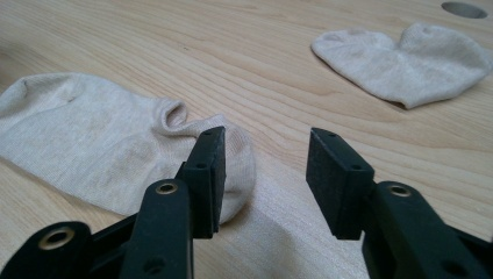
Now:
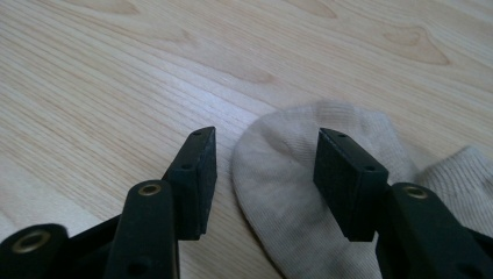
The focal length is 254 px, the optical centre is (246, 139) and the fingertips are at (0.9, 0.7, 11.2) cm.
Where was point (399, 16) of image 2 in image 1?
[384, 13]
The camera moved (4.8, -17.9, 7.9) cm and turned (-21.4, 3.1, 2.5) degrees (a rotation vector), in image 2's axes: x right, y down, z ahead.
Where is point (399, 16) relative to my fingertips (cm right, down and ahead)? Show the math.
Match in image 1: (384, 13)
Lens distortion: small
Corrected for the turn = (384, 13) rotated by (21.4, -3.1, -2.5) degrees = (399, -142)
Shift in y = -142 - 16 = -158 px
Pixels from centre = -142 - 139 = -281 px
Depth = (focal length * move down - pixels from centre * move ahead) / shift = (254 * (-17.9) - (-281) * 7.9) / (-158) = (-4546.6 - (-2219.9)) / (-158) = -2326.7 / (-158) = 14.7 cm
Right of the camera ~ 9.0 cm
Down from the camera ~ -7.2 cm
Offset = (right, down, depth) - fingertips = (9.0, -7.2, 14.7) - (0.9, 0.7, 11.2) = (8.1, -7.9, 3.5) cm
Would the fingertips close on that exact spot? no
